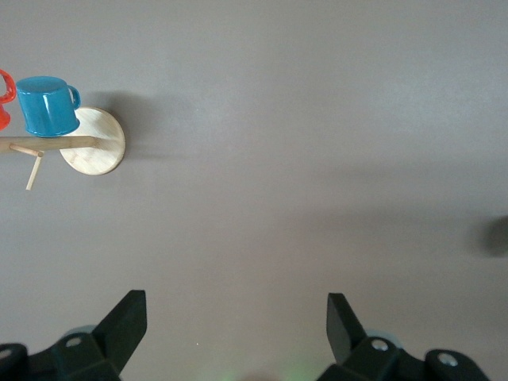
[request] Across and up/down, how far is the blue cup at column 48, row 101 from where the TCP is pointing?
[reply] Shift 29.2 cm left and 17.2 cm up.
[request] What's the approach distance from the fingertips to the blue cup at column 48, row 101?
[reply] About 29.4 cm.
